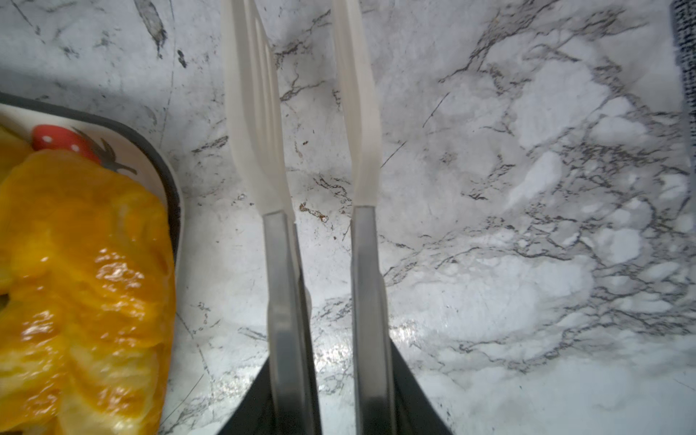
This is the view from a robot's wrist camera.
The strawberry-print tray at (173, 211) is at a depth of 5.2 inches.
The spot at pixel (61, 167) and the strawberry-print tray at (173, 211) are 1.7 inches apart.
The camera is separated from the spot at pixel (320, 207) by 5.9 inches.
In this image, the depth of the spot at pixel (61, 167) is roughly 4.1 inches.
